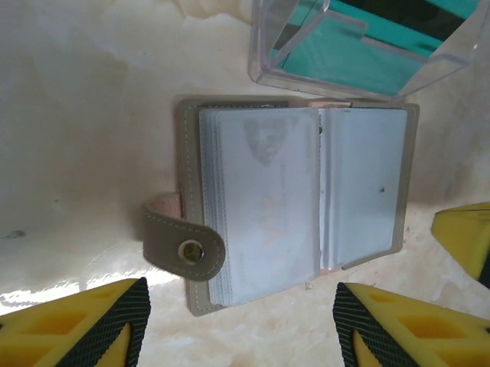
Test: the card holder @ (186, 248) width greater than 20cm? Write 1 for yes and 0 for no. 0
